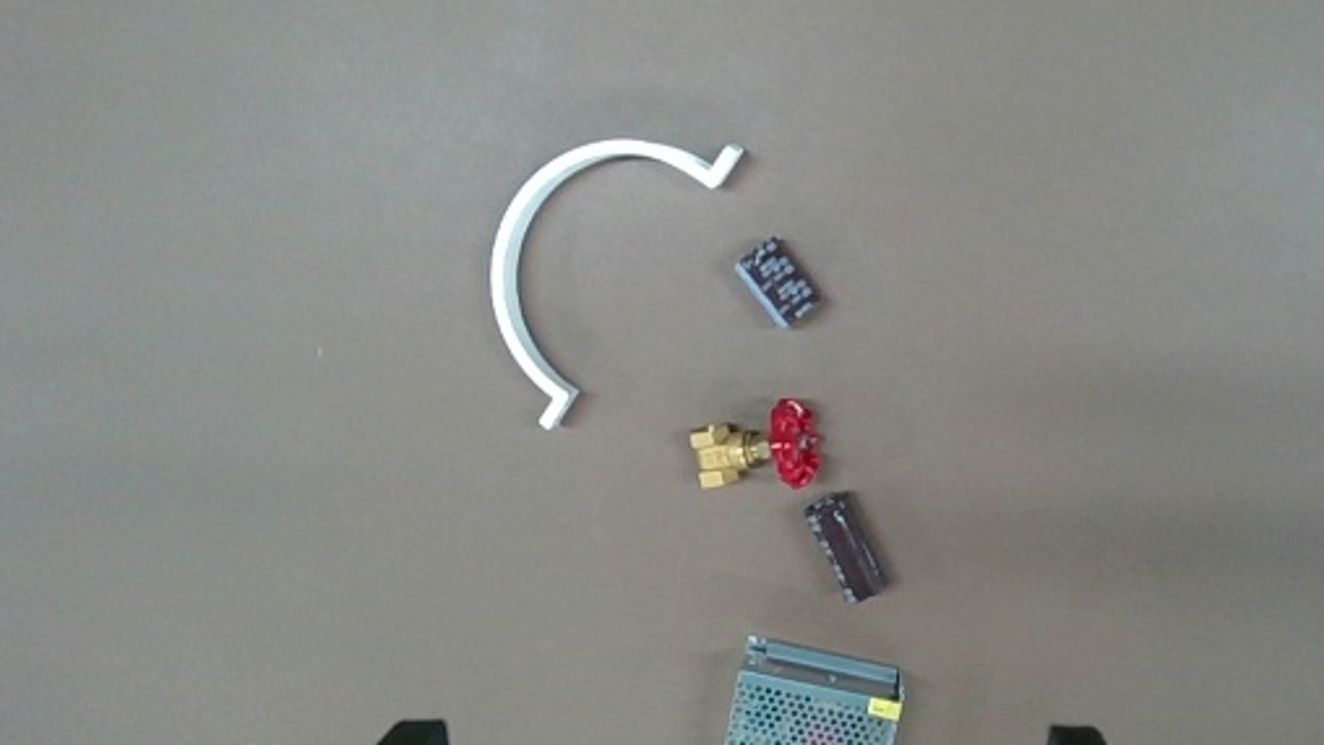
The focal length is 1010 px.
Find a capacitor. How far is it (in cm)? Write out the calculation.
Location: (848, 548)
Endpoints: (824, 495), (874, 595)
Size in pixels = √((874 - 824)² + (595 - 495)²) = 112 px
Actual size ≈ 6.7 cm
Depth = focal length × actual size / size in pixels = 1010 × 6.7 / 112 = 60.4 cm
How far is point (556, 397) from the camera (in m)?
0.60
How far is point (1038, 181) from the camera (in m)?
0.58
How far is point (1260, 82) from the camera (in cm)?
56.9
